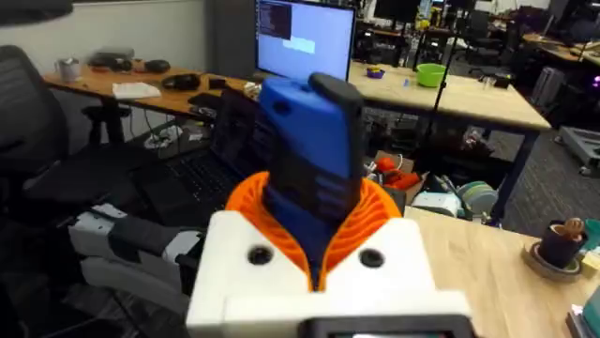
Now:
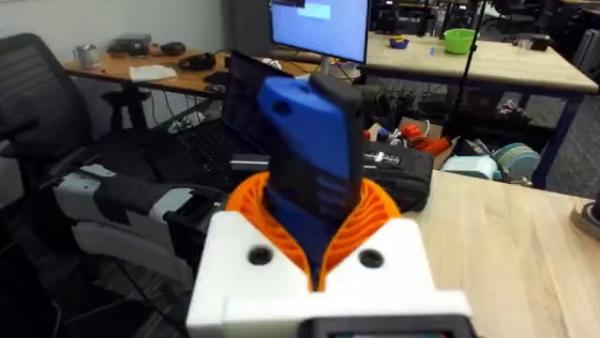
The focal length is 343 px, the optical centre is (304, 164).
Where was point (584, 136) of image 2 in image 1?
[539, 167]
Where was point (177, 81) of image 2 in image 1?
[161, 100]
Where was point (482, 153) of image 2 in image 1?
[448, 189]
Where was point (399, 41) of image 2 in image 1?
[376, 71]
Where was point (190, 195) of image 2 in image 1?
[198, 238]
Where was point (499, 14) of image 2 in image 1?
[467, 45]
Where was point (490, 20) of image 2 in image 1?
[460, 50]
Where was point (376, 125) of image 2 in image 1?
hidden
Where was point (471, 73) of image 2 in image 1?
[440, 108]
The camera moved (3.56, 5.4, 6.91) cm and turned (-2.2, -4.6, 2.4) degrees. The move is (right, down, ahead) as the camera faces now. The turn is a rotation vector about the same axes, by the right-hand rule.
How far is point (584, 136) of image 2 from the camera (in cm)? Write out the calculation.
Match in image 1: (539, 167)
Lens distortion: small
Corrected for the turn = (539, 167) rotated by (2.2, 4.6, -2.4) degrees = (582, 143)
Disparity in y = 143 - 136 = 7 px, too small to triangulate
Estimated depth: about 323.7 cm
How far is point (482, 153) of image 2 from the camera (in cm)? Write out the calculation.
Match in image 1: (448, 189)
Lens distortion: small
Corrected for the turn = (448, 189) rotated by (2.2, 4.6, -2.4) degrees = (482, 170)
Disparity in y = 170 - 153 = 17 px
Pixels from centre = 170 - 164 = 6 px
Depth = (focal length * move down - pixels from centre * move ahead) / disparity = (343 * 5.4 - 6 * 6.91) / 17 = (1852.2 - 41.46) / 17 = 1810.74 / 17 = 106.5 cm
